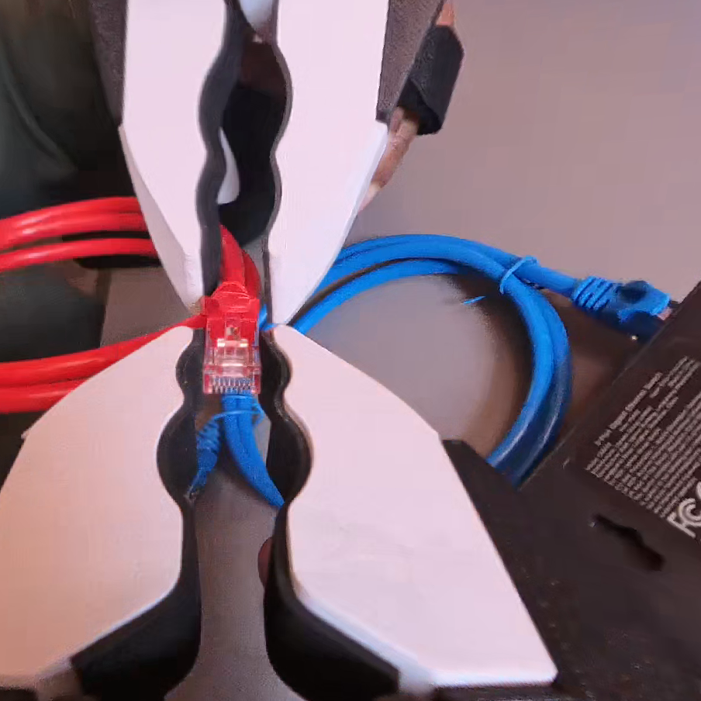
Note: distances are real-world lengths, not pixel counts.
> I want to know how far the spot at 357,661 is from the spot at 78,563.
3.4 centimeters
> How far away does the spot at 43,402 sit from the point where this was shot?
13.3 centimeters
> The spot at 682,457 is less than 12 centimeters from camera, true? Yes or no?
no
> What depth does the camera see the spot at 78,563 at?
6.9 centimeters
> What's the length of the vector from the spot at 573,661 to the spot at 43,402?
11.5 centimeters
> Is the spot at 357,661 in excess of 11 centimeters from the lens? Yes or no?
no
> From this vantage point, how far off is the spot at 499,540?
8.2 centimeters
